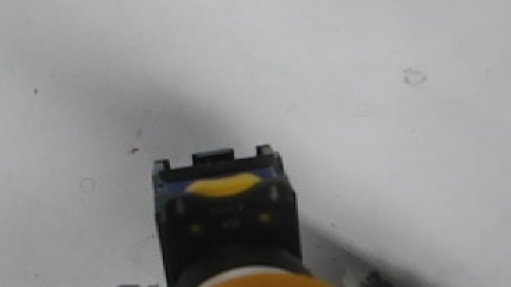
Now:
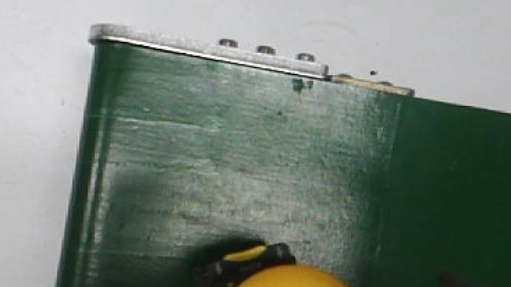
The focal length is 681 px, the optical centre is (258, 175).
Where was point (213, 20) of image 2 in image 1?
[431, 222]
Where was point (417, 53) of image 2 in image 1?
out of view
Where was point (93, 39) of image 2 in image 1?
out of view
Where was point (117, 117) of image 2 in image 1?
out of view
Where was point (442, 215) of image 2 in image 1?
out of view
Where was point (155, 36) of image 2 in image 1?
out of view
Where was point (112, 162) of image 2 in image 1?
out of view
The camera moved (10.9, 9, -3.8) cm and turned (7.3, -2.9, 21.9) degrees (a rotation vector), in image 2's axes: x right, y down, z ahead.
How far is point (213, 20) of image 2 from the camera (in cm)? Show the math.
Match in image 1: (431, 222)
Lens distortion: small
With the camera's turn undone = (431, 222) rotated by (-7.3, 2.9, -21.9) degrees = (491, 233)
Shift in x = 491 − 213 = 278 px
Pixels from centre = 491 − 258 = 233 px
Depth = (focal length × move right − pixels from centre × move ahead) ÷ shift = (681 × 10.9 − 233 × (-3.8)) ÷ 278 = (7422.9 − (-885.4)) ÷ 278 = 8308.3 ÷ 278 = 29.9 cm
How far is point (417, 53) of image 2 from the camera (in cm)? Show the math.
Match in image 1: out of view, so can't triangulate
Estimated depth ≈ 31.3 cm
